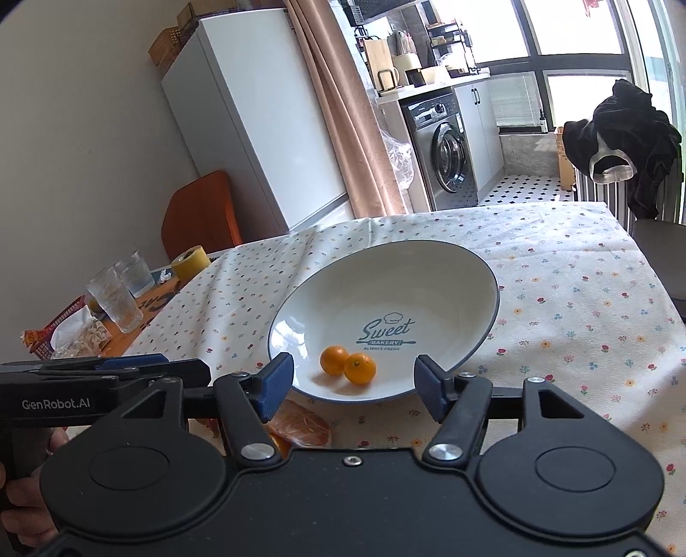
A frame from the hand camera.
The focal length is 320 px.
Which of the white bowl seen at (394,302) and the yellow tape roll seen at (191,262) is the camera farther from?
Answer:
yellow tape roll
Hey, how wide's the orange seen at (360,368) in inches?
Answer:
1.0
